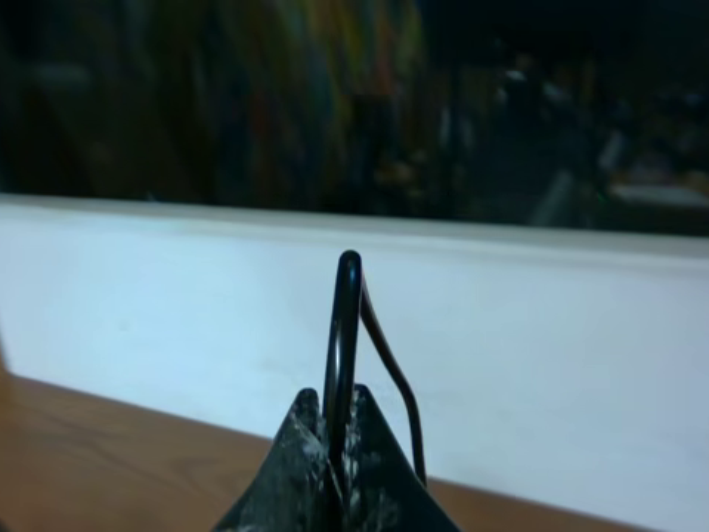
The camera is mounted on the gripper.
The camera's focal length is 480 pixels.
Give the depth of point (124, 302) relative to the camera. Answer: 30.9 inches
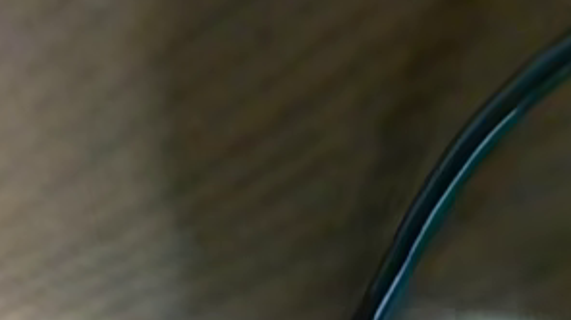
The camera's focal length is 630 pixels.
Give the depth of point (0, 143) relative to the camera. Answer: 4.1 inches
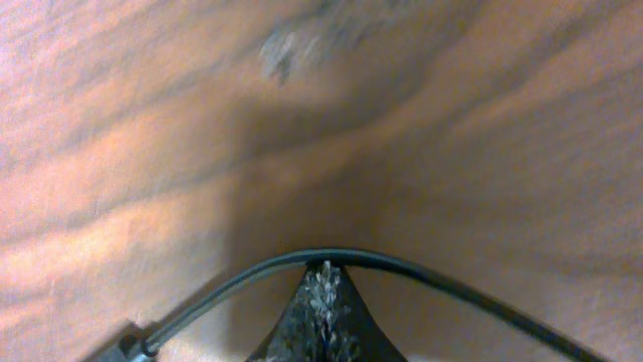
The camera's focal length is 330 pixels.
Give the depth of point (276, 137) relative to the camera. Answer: 3.9 inches
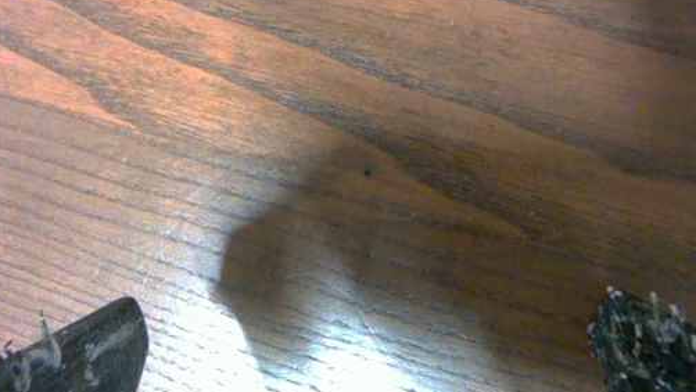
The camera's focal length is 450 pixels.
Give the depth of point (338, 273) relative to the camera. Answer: 4.3 inches
